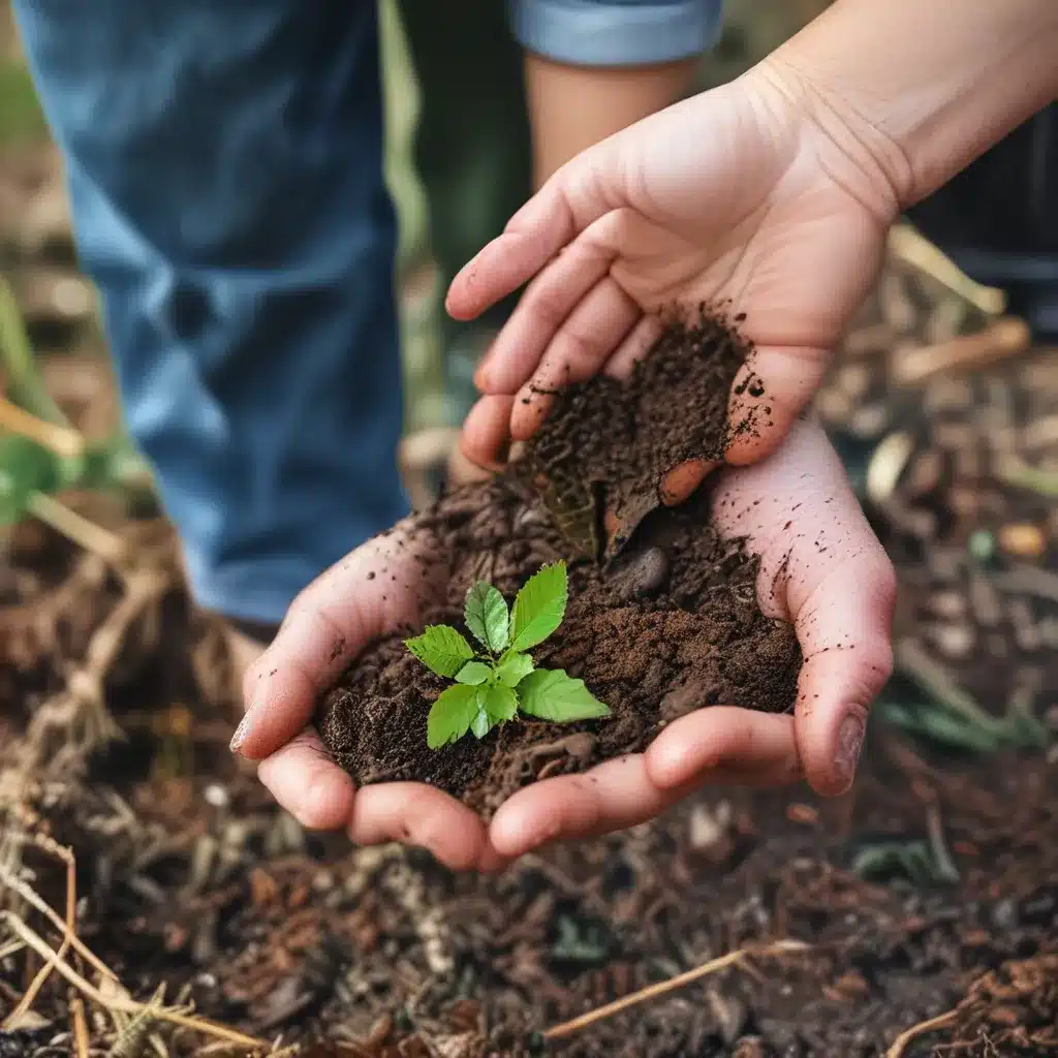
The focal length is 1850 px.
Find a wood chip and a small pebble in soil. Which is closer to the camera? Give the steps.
Wood chip: at (963, 352), depth ≈ 74.0 cm
Small pebble in soil: at (644, 576), depth ≈ 47.6 cm
Depths: 47.6 < 74.0
Closer: small pebble in soil
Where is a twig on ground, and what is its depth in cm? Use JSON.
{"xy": [671, 985], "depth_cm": 50.5}
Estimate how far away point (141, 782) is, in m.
0.607
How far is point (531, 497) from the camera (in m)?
0.499
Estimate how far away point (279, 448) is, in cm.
60.5
